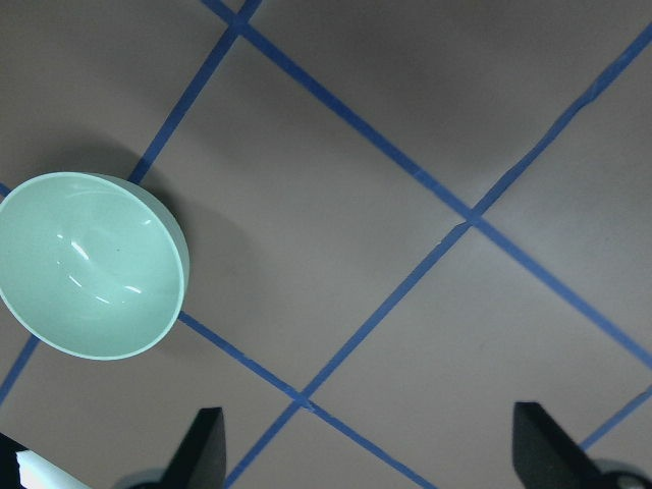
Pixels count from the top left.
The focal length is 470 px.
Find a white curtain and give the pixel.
Not in the image
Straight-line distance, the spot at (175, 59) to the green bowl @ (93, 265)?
18.7 centimeters
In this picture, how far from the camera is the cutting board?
No cutting board in this image
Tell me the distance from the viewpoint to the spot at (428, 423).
44.2 centimeters
